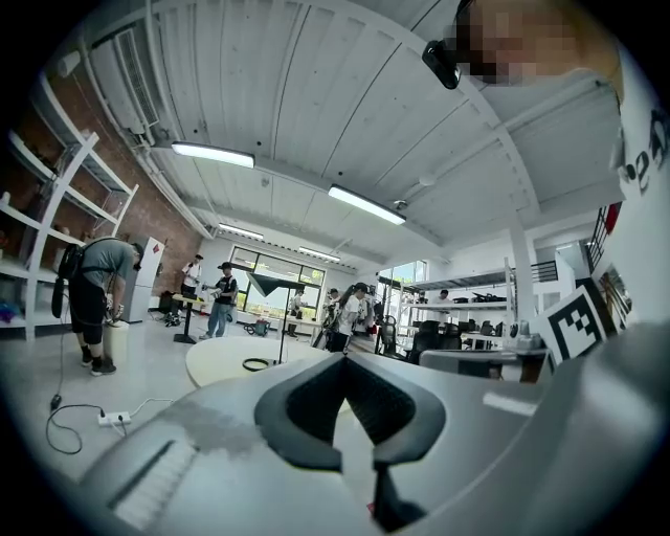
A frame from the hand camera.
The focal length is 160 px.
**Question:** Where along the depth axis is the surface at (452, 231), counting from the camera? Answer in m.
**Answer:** 2.47

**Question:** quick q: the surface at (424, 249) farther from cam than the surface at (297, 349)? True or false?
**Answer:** true

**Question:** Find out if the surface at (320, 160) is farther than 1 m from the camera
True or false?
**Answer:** true

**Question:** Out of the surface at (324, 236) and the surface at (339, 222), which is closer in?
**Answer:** surface at (339, 222)

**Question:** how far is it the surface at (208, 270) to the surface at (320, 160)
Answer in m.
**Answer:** 4.65

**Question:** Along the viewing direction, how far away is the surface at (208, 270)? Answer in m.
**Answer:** 4.08

